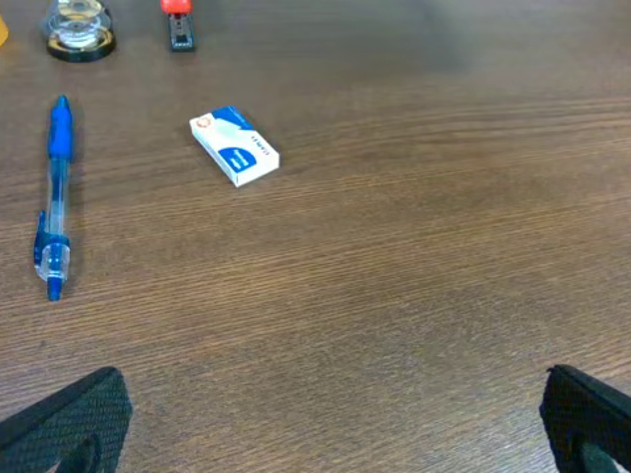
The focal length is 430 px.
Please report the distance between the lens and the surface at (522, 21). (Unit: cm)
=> 42 centimeters
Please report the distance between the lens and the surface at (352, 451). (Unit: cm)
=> 18 centimeters
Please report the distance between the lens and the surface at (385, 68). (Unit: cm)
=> 35 centimeters
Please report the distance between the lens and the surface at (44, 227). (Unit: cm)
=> 22 centimeters
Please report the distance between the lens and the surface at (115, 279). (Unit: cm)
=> 22 centimeters
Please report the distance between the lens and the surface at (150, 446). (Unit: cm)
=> 18 centimeters
